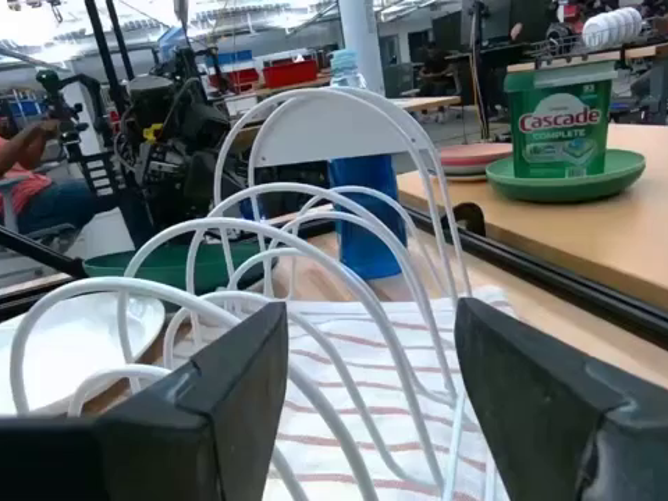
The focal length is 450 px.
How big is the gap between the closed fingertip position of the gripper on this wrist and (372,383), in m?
0.275

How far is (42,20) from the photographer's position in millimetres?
4173

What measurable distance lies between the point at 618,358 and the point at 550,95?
0.520 meters

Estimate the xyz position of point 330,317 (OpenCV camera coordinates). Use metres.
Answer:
(-0.004, 0.073, 0.487)

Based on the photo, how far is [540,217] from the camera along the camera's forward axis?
26.18 inches

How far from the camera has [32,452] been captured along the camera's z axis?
0.110 feet

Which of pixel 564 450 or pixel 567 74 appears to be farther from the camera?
pixel 567 74

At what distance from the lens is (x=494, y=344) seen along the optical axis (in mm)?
85

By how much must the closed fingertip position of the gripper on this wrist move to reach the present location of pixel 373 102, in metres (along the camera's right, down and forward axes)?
(0.020, -0.133, 0.237)

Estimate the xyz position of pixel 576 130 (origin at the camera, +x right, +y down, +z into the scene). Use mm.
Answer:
(394, -196, 724)

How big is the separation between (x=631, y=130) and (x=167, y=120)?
1.137 meters

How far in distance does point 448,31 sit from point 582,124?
426.0 centimetres

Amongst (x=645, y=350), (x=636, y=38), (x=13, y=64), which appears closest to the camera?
(x=645, y=350)

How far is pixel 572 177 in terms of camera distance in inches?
29.72

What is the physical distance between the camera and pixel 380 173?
532mm

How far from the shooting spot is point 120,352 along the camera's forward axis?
1.579 ft

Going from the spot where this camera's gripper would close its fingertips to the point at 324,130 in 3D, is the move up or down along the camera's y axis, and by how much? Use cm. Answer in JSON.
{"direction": "up", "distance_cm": 12.7}

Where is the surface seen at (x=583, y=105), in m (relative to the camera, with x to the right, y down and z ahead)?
(0.396, -0.231, 0.706)

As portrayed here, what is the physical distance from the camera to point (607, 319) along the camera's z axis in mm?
390

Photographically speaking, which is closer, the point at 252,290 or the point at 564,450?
the point at 564,450

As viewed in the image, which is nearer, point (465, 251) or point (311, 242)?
point (465, 251)

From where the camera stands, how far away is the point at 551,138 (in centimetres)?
74.5

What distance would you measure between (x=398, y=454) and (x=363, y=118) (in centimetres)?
26.6

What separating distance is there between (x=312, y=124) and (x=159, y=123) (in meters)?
0.279

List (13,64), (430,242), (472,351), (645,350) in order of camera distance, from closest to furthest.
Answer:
(472,351) → (645,350) → (430,242) → (13,64)

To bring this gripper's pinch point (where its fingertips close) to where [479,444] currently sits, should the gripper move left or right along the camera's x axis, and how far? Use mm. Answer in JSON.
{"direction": "right", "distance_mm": 84}

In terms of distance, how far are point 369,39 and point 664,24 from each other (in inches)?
76.77
